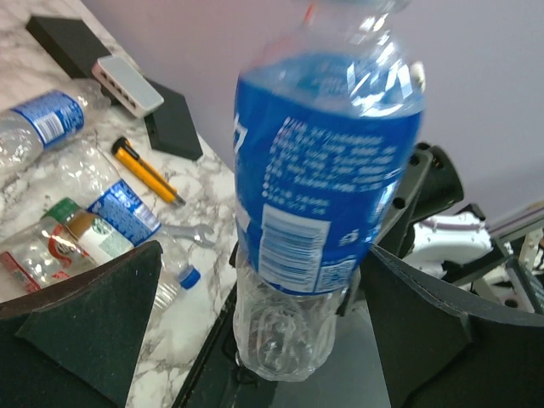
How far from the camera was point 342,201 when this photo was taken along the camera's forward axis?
0.102 m

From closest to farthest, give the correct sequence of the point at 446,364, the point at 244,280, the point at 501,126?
the point at 446,364 < the point at 244,280 < the point at 501,126

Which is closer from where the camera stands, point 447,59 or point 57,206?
point 57,206

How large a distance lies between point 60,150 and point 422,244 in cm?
47.6

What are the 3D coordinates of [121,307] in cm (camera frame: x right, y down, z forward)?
(-5.1, 3.3, 11.0)

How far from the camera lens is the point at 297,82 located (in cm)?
9.2

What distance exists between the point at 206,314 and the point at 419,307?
1.453 ft

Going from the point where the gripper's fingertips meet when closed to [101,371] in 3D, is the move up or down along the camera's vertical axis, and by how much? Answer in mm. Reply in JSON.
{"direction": "down", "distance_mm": 30}

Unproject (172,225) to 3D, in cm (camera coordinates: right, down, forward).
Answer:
(-16.0, 2.7, 52.3)

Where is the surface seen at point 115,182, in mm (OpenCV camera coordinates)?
(-196, -32, 406)

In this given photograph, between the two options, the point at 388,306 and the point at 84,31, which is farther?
the point at 84,31

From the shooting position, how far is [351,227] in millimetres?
110

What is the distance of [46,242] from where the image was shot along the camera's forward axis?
0.312 meters

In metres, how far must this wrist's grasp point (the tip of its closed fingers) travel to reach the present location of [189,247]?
0.406

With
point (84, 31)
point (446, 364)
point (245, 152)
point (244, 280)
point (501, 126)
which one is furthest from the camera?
point (501, 126)

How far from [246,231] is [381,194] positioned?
51 mm

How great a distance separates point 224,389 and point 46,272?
10.70 inches

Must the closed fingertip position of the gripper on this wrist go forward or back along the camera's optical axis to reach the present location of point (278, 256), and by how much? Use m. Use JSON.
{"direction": "back", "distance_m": 0.026}

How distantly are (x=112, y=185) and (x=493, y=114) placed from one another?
63.9 centimetres

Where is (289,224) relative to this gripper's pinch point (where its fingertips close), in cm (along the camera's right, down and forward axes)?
(1.2, -1.3, -3.8)

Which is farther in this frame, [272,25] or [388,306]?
[272,25]

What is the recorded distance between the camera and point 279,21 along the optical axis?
2.022 feet

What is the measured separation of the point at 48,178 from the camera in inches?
16.13

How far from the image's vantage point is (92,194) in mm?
388

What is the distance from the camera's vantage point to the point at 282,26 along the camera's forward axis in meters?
0.619

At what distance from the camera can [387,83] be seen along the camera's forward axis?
9.4cm
